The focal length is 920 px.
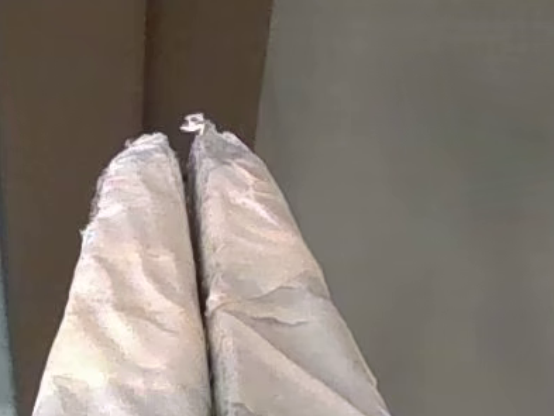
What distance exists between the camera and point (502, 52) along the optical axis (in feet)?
5.911

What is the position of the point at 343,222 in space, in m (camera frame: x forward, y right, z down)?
(1.462, 0.094, 0.022)

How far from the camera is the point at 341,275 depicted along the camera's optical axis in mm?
1391

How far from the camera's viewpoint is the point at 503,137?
162.9 centimetres

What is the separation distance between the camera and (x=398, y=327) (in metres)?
1.338

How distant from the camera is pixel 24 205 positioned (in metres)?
0.531

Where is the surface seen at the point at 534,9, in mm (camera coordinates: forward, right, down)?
(1912, 487, -387)

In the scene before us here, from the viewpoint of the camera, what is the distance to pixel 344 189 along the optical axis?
1512mm

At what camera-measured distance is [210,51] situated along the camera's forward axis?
53.3 cm

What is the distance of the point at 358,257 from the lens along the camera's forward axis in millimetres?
1415

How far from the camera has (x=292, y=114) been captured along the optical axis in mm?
1629

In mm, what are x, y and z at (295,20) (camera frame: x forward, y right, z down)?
(1826, 26, -365)
